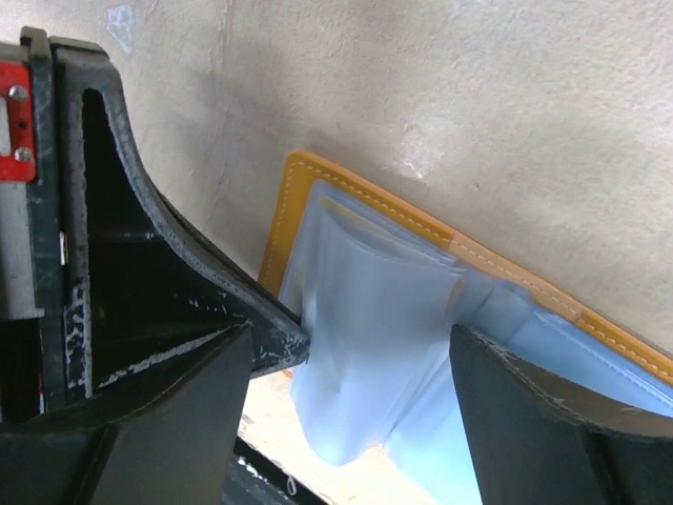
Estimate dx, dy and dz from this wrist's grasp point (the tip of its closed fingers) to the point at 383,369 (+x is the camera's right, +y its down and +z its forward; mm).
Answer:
(13, 13, 13)

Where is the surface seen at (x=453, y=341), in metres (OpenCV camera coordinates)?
(0.037, 0.028, 0.141)

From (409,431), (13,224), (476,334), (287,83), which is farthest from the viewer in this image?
(409,431)

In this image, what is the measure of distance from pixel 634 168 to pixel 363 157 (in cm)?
7.6

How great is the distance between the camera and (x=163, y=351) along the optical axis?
0.431 feet

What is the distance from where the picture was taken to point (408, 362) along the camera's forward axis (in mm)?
157

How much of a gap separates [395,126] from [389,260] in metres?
0.041

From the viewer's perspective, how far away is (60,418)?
70mm

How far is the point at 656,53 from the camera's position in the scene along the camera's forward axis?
0.326ft

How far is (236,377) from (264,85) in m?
0.095

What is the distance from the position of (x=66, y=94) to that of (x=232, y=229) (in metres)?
0.107

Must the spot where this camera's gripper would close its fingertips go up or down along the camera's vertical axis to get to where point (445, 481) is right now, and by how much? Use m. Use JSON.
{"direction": "down", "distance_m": 0.062}

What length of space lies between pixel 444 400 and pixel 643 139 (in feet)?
0.334

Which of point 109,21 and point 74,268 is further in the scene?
point 109,21

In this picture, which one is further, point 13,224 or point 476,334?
point 476,334

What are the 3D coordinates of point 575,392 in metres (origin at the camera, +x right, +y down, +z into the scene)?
(0.046, 0.027, 0.085)

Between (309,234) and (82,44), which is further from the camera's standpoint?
(309,234)

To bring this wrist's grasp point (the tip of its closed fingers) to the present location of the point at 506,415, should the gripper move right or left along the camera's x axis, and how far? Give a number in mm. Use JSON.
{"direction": "right", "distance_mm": 32}

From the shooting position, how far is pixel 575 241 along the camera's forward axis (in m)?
0.123

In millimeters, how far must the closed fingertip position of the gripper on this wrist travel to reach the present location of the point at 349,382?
27

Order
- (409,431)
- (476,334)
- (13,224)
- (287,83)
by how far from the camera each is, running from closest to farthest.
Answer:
(13,224), (476,334), (287,83), (409,431)

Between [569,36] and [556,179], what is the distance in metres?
0.035

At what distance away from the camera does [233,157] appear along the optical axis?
174 millimetres

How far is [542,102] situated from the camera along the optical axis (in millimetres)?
115

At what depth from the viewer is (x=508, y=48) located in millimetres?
114

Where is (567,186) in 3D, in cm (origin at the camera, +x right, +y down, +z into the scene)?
(6.2, -1.8, 11.9)

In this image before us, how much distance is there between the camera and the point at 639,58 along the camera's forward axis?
0.332 feet
